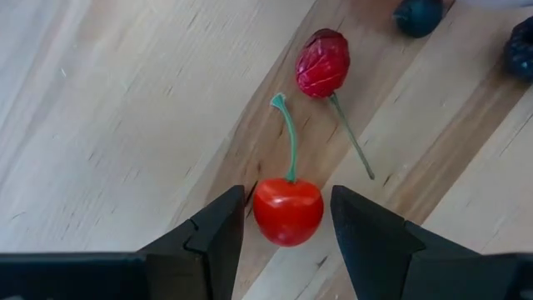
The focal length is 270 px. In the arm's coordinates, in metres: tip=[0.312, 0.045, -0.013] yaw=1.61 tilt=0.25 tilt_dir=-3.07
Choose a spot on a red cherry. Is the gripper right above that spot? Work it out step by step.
Red cherry: at (288, 211)
Where the gripper would land: (293, 200)
Gap right in the image ≈ -0.003 m
Gap up in the image ≈ -0.001 m
Image right, in the arm's axes = (cos(yaw), sin(yaw)) = (cos(1.61), sin(1.61)) = (-0.039, 0.999)
Image up, in the arm's axes = (-sin(yaw), cos(yaw)) = (-0.999, -0.039)
Move = gap right × image right + gap up × image up = -0.003 × (-0.039, 0.999) + (-0.001) × (-0.999, -0.039) = (0.001, -0.003) m
Goal = tip + move = (0.312, 0.045) + (0.001, -0.003) = (0.313, 0.042) m
Distance to move = √(0.001² + (-0.003)²) = 0.003 m
Lined up (within 0.02 m)? 0.003 < 0.02, so yes
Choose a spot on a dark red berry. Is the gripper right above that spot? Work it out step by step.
Dark red berry: at (323, 62)
Where the gripper would land: (293, 200)
Gap right in the image ≈ 0.008 m
Gap up in the image ≈ 0.050 m
Image right, in the arm's axes = (cos(yaw), sin(yaw)) = (cos(1.61), sin(1.61)) = (-0.039, 0.999)
Image up, in the arm's axes = (-sin(yaw), cos(yaw)) = (-0.999, -0.039)
Move = gap right × image right + gap up × image up = 0.008 × (-0.039, 0.999) + 0.050 × (-0.999, -0.039) = (-0.050, 0.006) m
Goal = tip + move = (0.312, 0.045) + (-0.050, 0.006) = (0.262, 0.051) m
Distance to move = √((-0.050)² + 0.006²) = 0.050 m
Lined up (within 0.02 m)? 0.050 ≥ 0.02, so no
